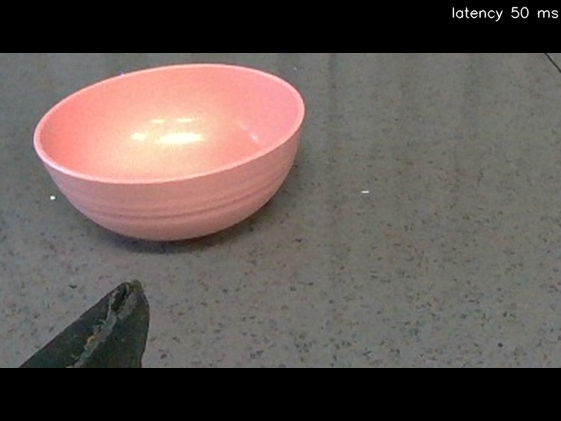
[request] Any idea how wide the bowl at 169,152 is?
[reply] 12 cm.
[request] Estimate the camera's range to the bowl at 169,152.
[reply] 38 cm.
